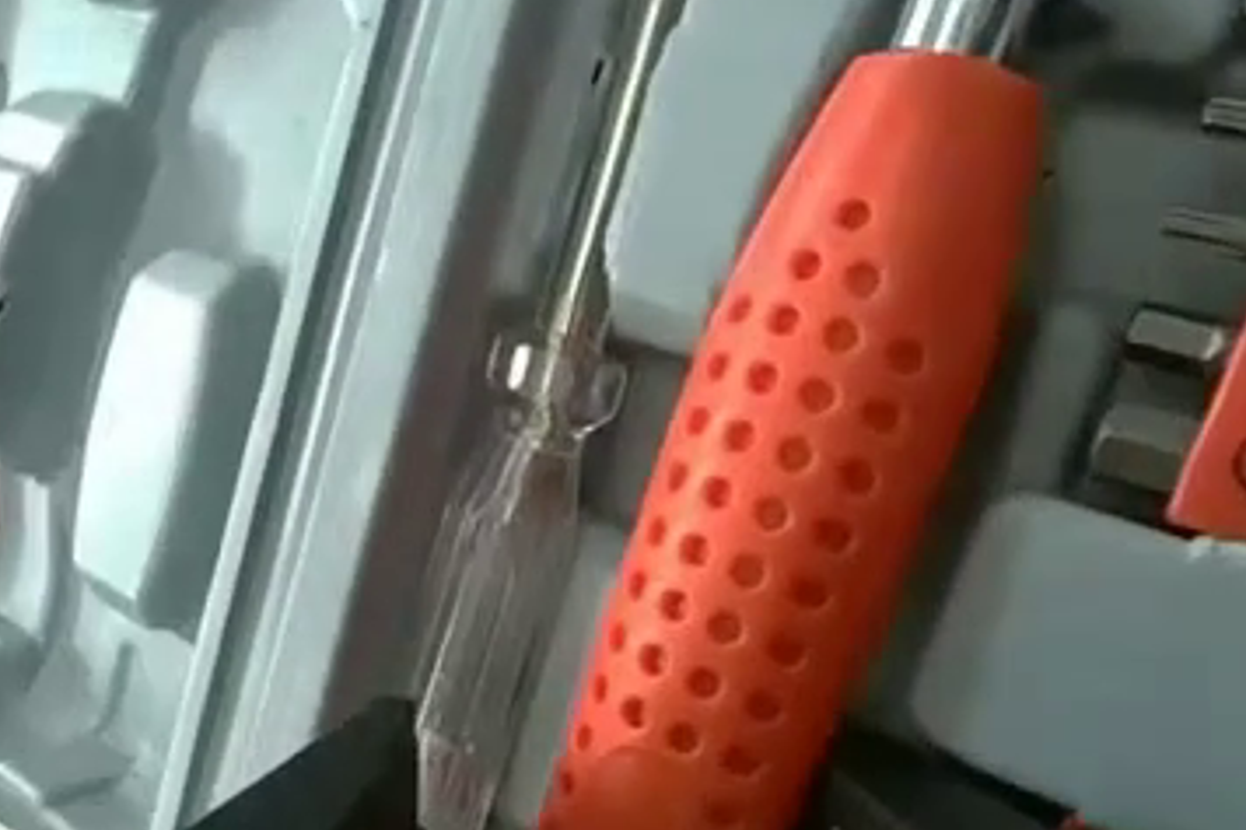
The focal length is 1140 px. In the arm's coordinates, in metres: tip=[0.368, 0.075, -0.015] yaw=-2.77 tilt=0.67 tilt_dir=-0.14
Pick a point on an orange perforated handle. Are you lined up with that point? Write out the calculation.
Orange perforated handle: at (768, 618)
Where the gripper would land if lowered straight down: (597, 756)
Gap right in the picture ≈ 0.023 m
Gap up in the picture ≈ 0.016 m
Picture right, in the arm's axes = (cos(yaw), sin(yaw)) = (cos(-2.77), sin(-2.77)) = (-0.932, -0.363)
Picture up, in the arm's axes = (-sin(yaw), cos(yaw)) = (0.363, -0.932)
Move = gap right × picture right + gap up × picture up = 0.023 × (-0.932, -0.363) + 0.016 × (0.363, -0.932) = (-0.016, -0.023) m
Target = tip + move = (0.368, 0.075) + (-0.016, -0.023) = (0.352, 0.052) m
Length of the move = √((-0.016)² + (-0.023)²) = 0.028 m
Lined up (within 0.02 m)? 0.028 ≥ 0.02, so no
